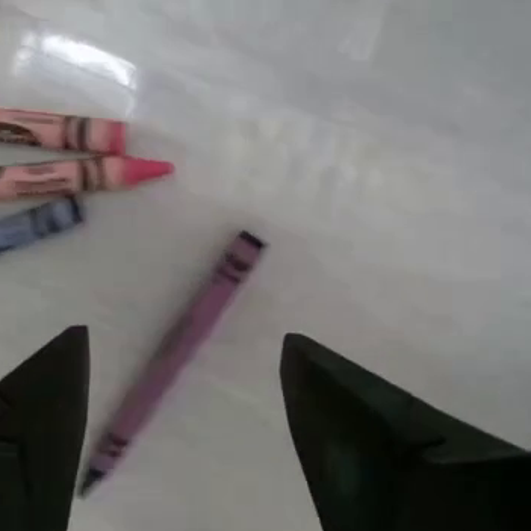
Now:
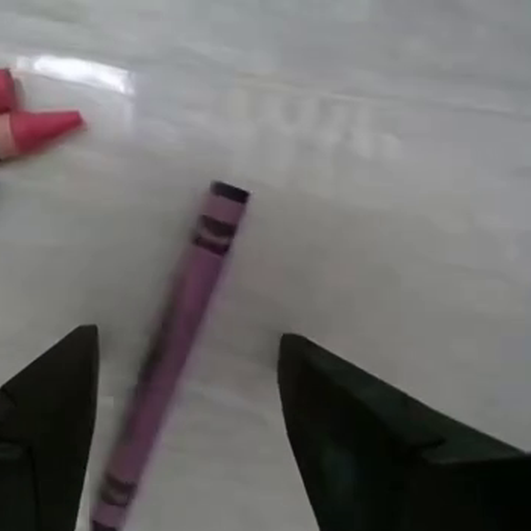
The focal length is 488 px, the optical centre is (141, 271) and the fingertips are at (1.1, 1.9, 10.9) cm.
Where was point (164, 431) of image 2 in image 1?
[162, 404]
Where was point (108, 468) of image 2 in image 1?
[108, 425]
